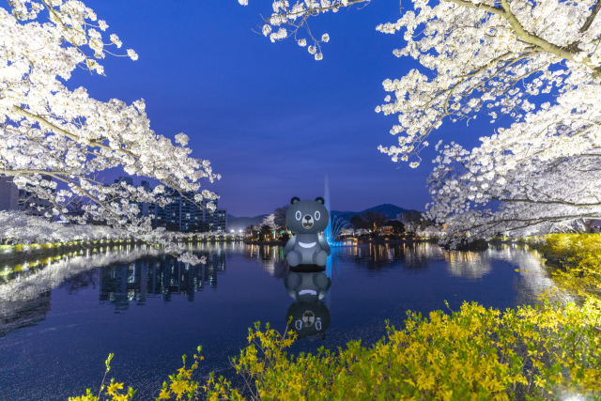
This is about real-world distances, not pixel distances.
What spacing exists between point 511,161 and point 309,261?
31.4 ft

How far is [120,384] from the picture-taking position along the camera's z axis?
2.35 m

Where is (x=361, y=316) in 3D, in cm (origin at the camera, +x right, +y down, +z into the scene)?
(154, 294, 752)

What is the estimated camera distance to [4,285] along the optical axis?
40.0 feet

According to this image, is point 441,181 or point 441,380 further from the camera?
point 441,181

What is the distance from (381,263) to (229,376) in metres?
16.2

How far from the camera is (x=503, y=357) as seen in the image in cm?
308

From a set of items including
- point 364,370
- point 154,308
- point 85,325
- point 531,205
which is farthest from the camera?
point 531,205

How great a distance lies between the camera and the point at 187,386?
2.47 m

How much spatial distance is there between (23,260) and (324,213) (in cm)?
2151

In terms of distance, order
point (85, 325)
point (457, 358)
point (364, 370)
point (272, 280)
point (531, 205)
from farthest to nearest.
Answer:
point (272, 280) → point (531, 205) → point (85, 325) → point (457, 358) → point (364, 370)

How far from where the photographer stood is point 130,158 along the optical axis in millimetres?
4645

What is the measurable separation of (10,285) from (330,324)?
14.0m

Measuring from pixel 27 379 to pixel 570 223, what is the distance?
24.2 m

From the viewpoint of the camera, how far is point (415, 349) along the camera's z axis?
265 centimetres

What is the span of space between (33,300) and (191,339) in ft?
23.0

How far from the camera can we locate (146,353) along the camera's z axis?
17.9 feet

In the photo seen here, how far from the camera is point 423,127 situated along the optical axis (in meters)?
6.62

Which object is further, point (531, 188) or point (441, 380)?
point (531, 188)

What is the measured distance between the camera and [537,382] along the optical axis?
219cm

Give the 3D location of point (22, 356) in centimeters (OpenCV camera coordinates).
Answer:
(-506, 284, 537)

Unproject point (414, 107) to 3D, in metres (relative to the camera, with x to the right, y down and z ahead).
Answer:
(2.31, -1.88, 5.98)

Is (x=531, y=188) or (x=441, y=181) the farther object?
(x=441, y=181)
